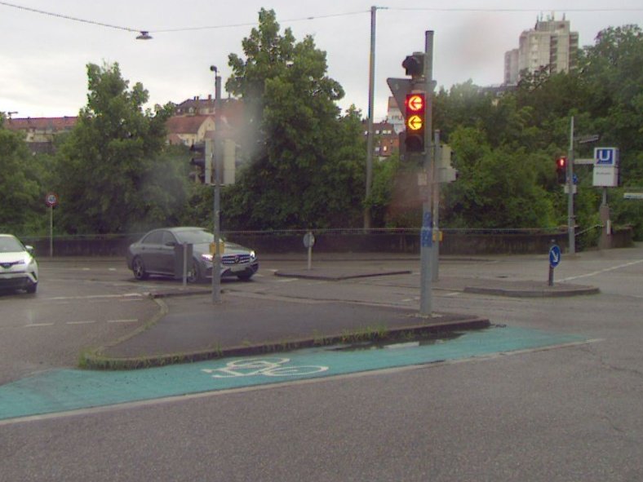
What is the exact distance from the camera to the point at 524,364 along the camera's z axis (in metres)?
8.58

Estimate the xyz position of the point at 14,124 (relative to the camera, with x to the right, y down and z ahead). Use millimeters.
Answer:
(-17020, -6181, 42257)

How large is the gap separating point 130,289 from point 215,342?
9.79 m

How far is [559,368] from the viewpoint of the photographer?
8.51m

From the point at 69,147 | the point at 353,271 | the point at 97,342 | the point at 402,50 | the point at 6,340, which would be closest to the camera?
the point at 97,342

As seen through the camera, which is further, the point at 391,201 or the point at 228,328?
the point at 391,201

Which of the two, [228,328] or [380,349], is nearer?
[380,349]

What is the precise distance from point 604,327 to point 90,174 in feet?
103

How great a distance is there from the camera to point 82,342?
28.8 ft

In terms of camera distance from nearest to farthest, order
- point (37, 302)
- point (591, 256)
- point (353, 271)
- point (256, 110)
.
point (37, 302)
point (353, 271)
point (591, 256)
point (256, 110)

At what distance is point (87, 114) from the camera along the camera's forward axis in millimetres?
37712

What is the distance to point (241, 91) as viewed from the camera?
34.9m

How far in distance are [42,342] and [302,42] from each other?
28.8 m

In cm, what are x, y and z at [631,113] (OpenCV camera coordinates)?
(2849, -1165, 8185)

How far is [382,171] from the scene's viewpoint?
105ft

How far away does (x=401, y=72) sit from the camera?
474 inches

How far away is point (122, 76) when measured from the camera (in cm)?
3981

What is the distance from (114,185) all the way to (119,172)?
4.65 ft

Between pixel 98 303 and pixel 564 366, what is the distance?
890 cm

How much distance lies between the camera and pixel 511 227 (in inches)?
1248

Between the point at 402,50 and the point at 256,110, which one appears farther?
the point at 256,110

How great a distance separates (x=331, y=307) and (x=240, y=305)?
5.12 feet

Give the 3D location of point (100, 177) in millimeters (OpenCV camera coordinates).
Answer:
(-10868, -3004, 38278)
